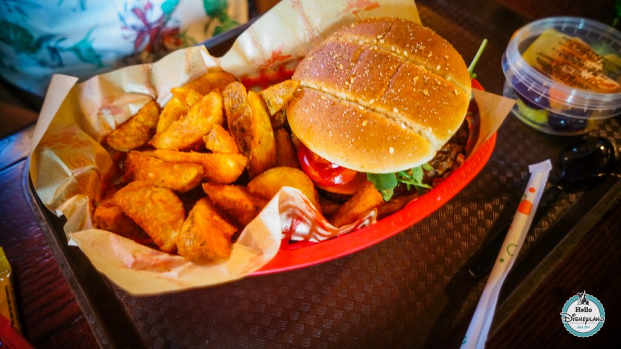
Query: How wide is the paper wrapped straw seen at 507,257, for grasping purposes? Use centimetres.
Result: 1.1 centimetres
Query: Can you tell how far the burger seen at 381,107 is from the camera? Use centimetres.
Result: 23.6 centimetres
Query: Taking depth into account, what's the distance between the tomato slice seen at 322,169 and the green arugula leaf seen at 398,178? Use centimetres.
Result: 4.9 centimetres
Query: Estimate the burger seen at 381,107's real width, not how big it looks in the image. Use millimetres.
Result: 110 millimetres
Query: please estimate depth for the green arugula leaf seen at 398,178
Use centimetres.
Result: 25.9 centimetres
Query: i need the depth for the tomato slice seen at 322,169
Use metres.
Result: 0.262 metres
